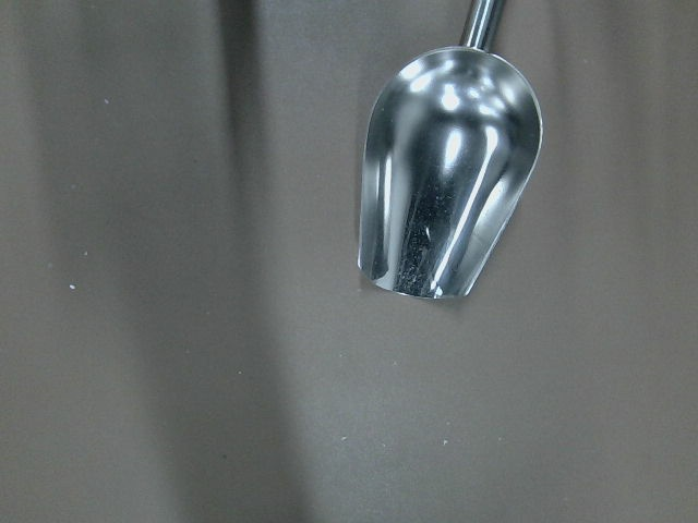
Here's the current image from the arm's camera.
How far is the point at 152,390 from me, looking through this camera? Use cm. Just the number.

32.7

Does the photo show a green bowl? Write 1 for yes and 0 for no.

0

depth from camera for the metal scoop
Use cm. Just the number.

29.9

